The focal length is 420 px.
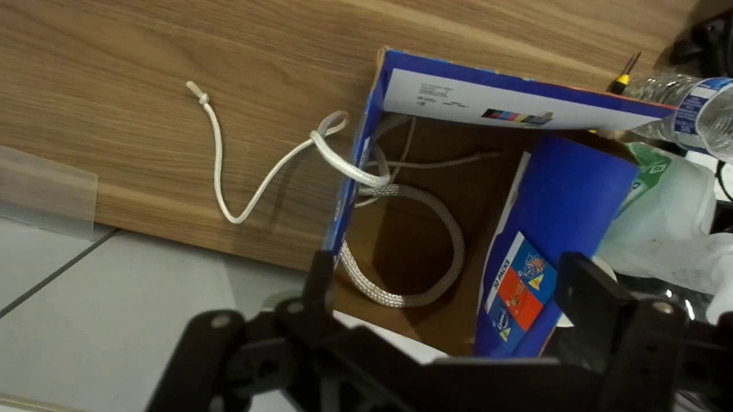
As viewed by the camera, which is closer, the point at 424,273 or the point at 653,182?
the point at 653,182

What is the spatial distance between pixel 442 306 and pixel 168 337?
0.30 meters

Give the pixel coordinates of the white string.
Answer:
[217, 154]

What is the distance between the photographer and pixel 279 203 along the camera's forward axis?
51.0 cm

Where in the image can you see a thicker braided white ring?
[458,246]

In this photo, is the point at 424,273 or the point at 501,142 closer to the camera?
the point at 501,142

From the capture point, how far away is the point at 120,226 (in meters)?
0.53

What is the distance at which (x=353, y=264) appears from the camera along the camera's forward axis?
516 millimetres

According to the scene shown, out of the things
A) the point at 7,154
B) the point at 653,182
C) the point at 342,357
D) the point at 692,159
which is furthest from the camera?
the point at 7,154

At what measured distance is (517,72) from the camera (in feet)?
1.46

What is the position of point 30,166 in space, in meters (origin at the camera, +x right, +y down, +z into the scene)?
(-0.397, -0.048, 0.494)

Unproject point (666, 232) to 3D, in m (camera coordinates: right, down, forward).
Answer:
(0.245, 0.020, 0.346)

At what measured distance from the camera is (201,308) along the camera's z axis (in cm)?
46.4

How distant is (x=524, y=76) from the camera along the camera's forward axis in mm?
447

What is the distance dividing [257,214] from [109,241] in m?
0.19

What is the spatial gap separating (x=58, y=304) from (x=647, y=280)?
60.1 cm

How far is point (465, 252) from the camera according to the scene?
0.52 m

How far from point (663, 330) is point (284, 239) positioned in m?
0.46

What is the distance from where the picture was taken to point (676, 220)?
349mm
